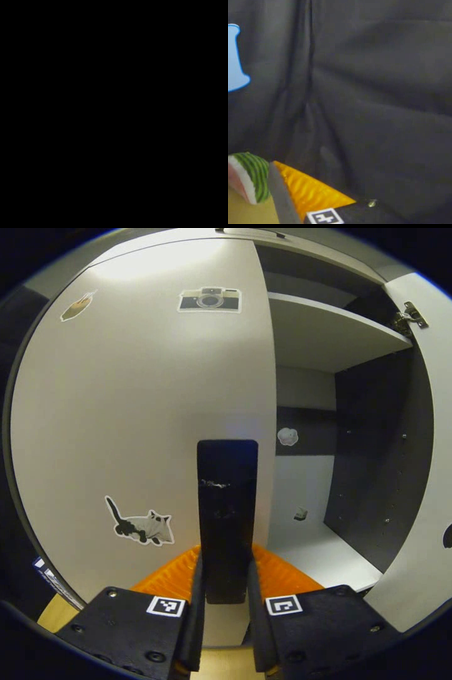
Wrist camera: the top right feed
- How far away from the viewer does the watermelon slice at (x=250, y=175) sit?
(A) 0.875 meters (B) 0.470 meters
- B
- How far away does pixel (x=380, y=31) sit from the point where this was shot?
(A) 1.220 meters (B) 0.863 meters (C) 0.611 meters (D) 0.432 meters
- C
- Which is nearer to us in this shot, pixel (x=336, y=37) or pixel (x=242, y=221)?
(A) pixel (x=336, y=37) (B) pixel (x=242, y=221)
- B
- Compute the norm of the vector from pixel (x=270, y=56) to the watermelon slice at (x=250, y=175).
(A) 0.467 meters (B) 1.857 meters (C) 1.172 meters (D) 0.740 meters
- A
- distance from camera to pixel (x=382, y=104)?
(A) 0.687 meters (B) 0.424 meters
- A
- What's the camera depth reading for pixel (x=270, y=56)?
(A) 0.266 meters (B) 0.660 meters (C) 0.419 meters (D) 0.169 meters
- B
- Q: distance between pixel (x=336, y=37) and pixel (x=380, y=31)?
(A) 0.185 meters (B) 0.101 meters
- A
